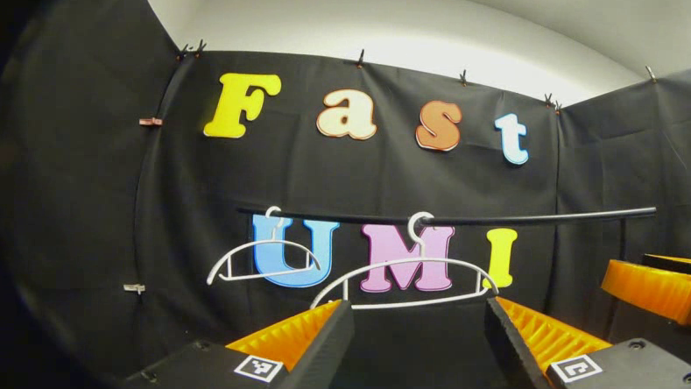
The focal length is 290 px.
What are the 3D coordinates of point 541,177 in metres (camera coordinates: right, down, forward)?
(0.850, -0.074, 1.005)

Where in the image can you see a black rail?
(474, 221)

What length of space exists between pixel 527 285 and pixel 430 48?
5.450 feet

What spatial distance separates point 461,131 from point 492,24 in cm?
141.9

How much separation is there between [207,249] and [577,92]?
2.522m

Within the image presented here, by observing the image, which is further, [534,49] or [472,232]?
[534,49]

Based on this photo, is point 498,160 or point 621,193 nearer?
point 621,193

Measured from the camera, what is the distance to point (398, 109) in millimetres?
1105

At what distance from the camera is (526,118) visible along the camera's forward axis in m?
1.087

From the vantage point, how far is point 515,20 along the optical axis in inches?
61.37

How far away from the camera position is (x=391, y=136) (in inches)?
42.40

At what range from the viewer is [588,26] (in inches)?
50.84

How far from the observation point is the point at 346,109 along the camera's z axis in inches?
43.02

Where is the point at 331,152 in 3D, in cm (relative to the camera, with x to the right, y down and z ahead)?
(-5.7, -17.7, 105.6)

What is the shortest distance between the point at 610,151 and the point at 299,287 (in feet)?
4.314

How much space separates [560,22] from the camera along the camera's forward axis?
1426 mm

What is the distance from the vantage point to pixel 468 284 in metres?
0.939

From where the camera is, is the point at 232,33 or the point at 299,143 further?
the point at 232,33
